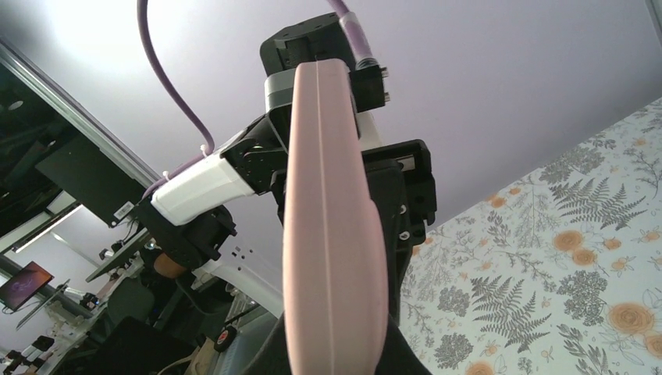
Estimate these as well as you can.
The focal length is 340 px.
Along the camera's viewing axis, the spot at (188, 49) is 0.669 meters out.
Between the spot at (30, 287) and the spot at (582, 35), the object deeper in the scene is the spot at (30, 287).
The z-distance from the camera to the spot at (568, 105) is 0.678 meters.
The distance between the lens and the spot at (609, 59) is 0.635 meters.
